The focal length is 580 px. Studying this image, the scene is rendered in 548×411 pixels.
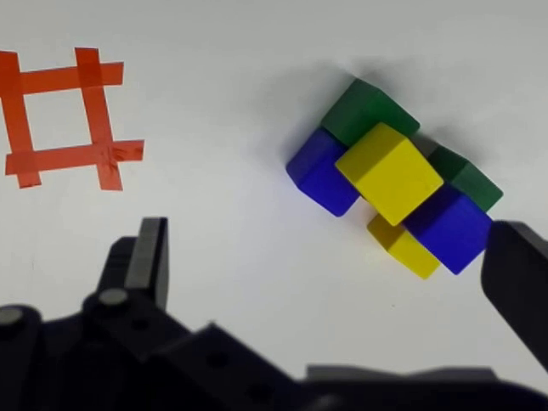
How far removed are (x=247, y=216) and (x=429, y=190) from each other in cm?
16.6

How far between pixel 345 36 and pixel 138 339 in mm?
428

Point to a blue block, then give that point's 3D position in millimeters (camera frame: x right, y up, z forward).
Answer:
(453, 228), at (134, -17, 458)

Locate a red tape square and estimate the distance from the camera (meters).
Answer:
(15, 121), 0.456 meters

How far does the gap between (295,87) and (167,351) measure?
1.384 ft

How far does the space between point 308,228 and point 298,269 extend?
0.043 meters

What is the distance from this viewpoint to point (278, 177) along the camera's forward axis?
52.3cm

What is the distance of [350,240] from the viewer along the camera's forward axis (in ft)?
1.846

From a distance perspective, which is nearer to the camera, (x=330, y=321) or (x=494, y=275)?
(x=494, y=275)

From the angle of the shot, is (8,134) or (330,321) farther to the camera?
(330,321)

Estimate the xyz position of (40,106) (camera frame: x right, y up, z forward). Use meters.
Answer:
(-0.191, 0.081, 0.455)

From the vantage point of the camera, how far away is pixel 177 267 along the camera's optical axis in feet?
1.757

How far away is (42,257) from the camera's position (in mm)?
504

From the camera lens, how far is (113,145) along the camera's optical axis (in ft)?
1.575

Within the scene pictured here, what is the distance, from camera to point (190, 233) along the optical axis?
525mm

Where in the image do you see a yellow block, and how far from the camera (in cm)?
(398, 177), 43.0 cm

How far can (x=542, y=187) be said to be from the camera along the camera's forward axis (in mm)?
584

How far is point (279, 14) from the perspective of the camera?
1.541ft

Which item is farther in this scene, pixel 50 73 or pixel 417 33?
pixel 417 33

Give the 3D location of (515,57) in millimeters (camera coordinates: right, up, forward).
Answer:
(209, 131, 527)
